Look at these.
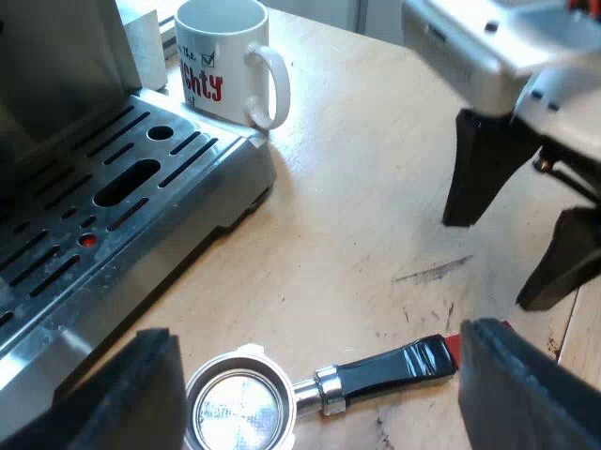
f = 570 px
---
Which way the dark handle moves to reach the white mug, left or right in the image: left.
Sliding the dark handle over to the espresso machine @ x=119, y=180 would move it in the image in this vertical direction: up.
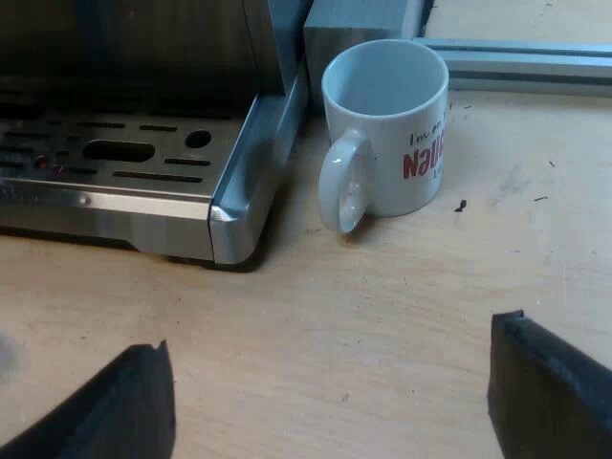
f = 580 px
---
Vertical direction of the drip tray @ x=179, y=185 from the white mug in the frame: down
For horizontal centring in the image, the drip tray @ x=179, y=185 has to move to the right.
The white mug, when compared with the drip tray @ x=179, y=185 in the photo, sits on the right.
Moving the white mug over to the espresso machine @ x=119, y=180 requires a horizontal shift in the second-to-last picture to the left.
